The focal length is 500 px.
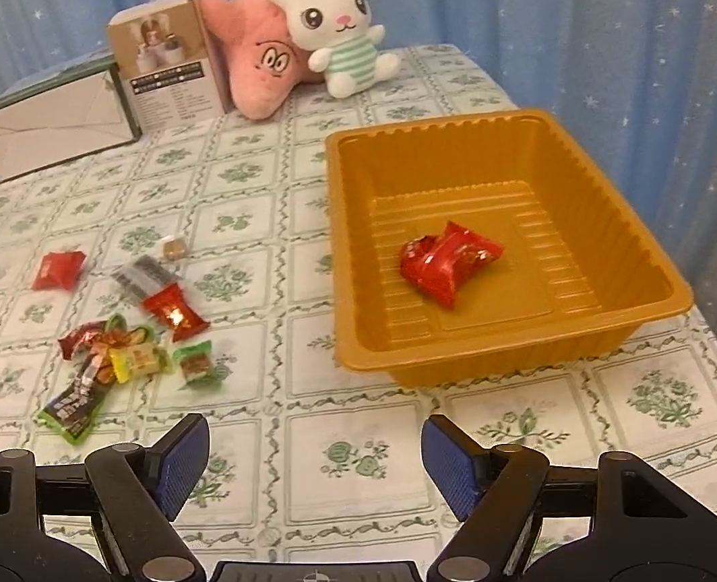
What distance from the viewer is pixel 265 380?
335mm

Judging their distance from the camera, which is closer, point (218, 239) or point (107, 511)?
point (107, 511)

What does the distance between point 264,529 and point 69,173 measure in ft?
2.00

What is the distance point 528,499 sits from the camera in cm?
7.5

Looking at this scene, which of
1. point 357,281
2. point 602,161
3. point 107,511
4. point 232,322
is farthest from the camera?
point 602,161

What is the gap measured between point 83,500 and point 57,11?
113.4 cm

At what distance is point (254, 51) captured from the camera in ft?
2.06

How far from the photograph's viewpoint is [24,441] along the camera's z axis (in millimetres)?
313

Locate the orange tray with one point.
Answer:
(486,359)

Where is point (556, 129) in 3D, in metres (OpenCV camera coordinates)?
(0.178, -0.143, 0.410)

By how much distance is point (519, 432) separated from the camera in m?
0.28

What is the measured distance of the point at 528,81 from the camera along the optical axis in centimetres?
87.4

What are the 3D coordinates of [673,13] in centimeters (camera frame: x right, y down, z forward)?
(59.9, -51.5, 69.9)

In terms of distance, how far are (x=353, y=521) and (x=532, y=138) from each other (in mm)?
366

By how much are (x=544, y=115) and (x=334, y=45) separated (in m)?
0.31

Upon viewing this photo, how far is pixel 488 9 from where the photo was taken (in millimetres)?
792

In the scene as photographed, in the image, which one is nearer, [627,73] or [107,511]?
[107,511]

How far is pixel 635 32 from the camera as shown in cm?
72.1
